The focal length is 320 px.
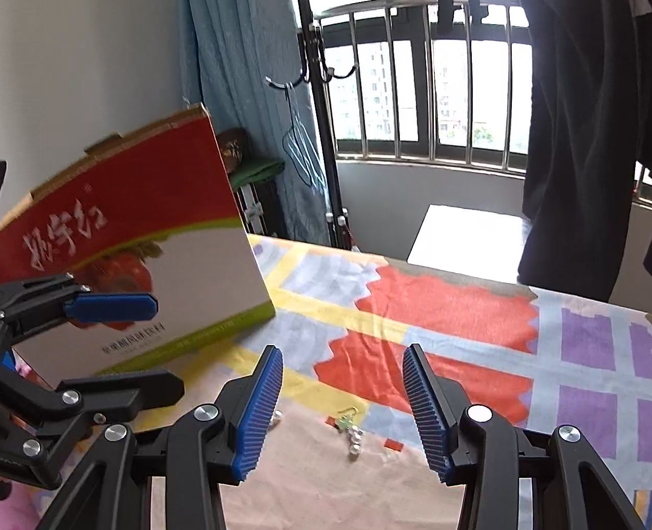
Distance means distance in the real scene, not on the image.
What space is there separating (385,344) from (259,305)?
0.426ft

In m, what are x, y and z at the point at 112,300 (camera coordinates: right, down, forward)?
(-0.127, 0.019, 0.156)

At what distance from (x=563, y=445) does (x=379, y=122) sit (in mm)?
1157

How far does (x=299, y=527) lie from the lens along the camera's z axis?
159mm

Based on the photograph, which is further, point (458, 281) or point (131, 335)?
point (458, 281)

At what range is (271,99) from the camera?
918mm

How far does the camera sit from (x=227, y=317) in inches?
11.98

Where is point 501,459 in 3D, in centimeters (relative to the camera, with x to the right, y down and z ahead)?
(3.9, 4.4, 5.3)

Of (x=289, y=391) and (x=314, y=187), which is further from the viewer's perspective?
(x=314, y=187)

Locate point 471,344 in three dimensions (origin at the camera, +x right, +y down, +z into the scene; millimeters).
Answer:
(129, 70, 254)

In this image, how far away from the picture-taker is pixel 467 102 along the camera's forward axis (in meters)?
0.838

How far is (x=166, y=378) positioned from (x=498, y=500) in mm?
119

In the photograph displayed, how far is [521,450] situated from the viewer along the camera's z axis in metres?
0.058

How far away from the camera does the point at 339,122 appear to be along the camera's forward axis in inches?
44.57

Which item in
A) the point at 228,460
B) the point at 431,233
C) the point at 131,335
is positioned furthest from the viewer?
the point at 431,233

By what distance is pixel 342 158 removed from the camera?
1151 millimetres

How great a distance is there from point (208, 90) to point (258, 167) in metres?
0.462

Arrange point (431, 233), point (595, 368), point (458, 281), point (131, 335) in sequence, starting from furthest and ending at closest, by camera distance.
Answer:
point (431, 233)
point (458, 281)
point (131, 335)
point (595, 368)

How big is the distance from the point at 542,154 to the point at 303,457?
870 mm

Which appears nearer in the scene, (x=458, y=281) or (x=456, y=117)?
(x=458, y=281)

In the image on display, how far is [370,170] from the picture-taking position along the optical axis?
43.08 inches

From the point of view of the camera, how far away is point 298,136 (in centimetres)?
96.7

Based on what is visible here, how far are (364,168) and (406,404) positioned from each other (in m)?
0.996
